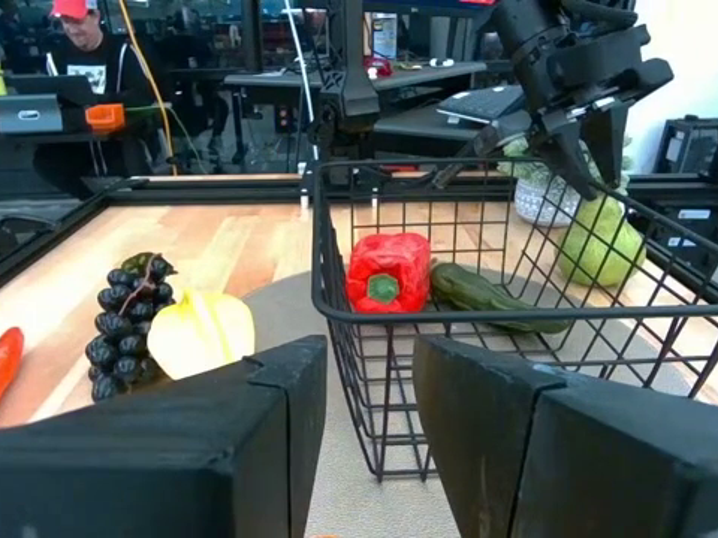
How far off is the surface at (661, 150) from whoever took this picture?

3.340 metres.

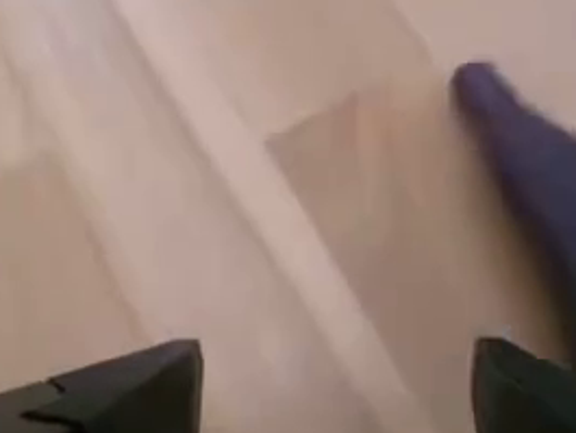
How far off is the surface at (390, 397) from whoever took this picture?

0.145 metres.

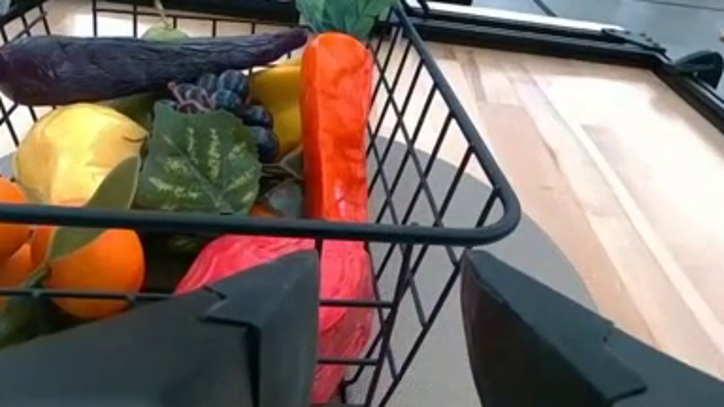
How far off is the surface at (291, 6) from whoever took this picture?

0.704 metres.

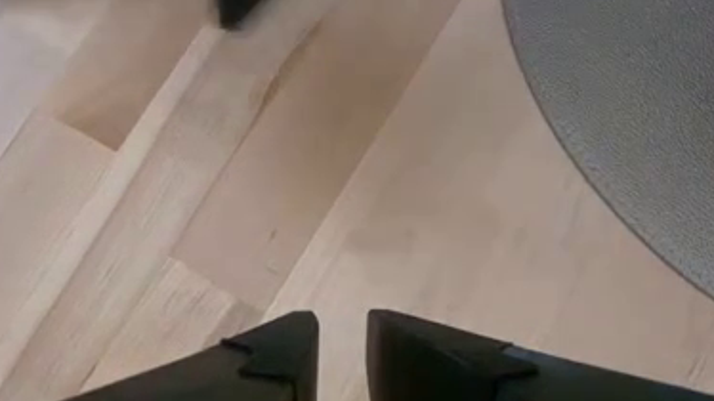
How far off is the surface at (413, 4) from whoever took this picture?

0.283 metres.

